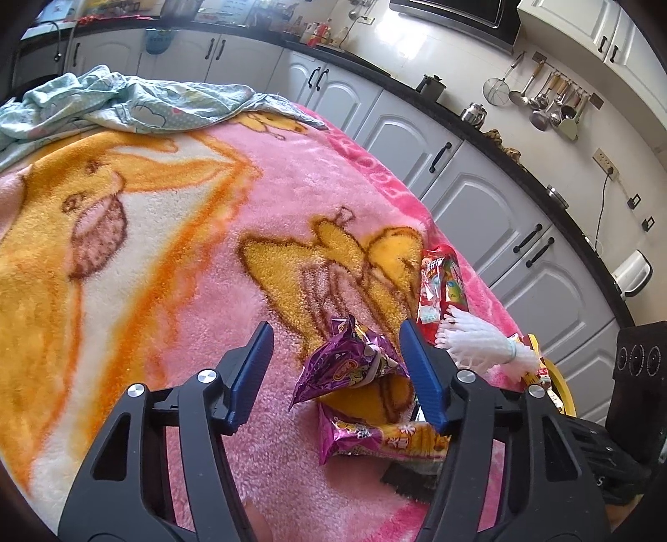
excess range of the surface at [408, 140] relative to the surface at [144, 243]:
69.7 centimeters.
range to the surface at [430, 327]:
19.5 centimeters.
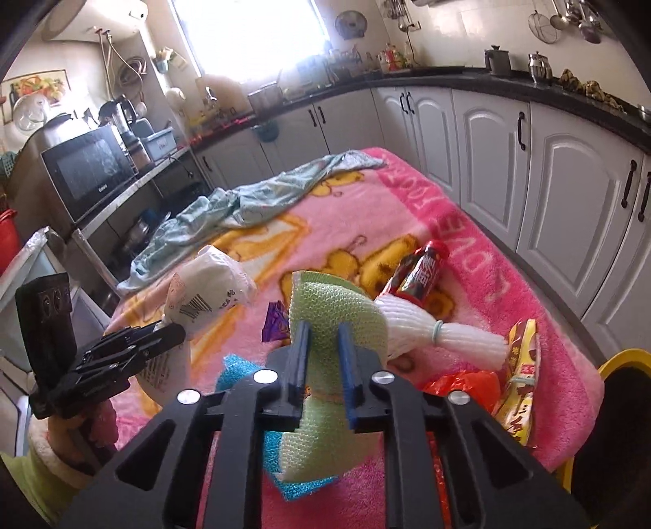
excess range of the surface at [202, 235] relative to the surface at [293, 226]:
8.0 centimeters.
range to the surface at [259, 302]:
34.2 centimeters.
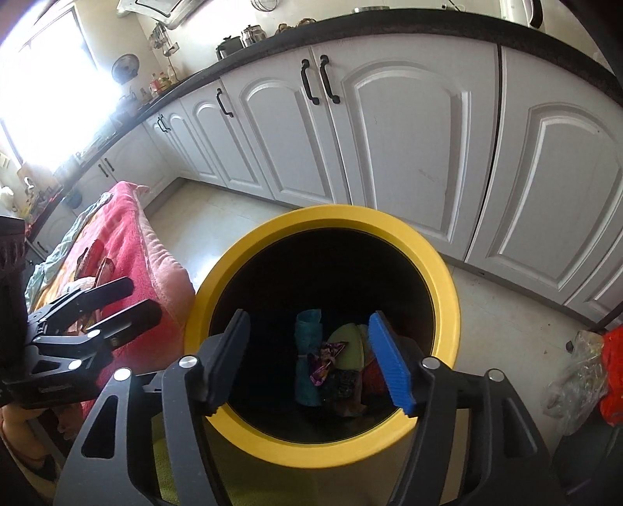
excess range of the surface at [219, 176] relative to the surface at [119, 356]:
102.5 centimeters.
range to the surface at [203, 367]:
7.3 centimeters.
